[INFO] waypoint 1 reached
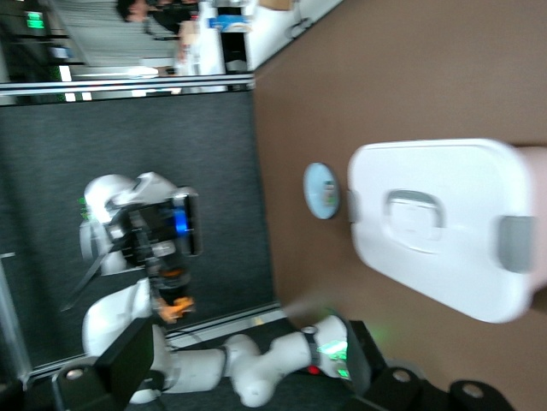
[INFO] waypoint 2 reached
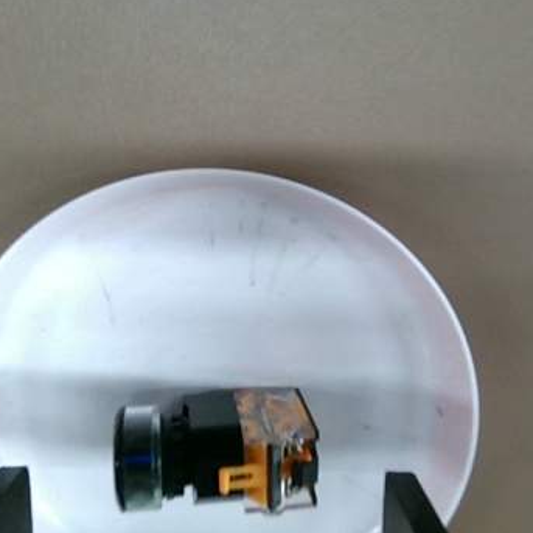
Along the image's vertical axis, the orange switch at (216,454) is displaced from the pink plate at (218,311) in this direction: down.
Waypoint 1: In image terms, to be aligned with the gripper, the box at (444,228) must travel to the left.
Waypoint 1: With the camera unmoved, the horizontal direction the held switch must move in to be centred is right.
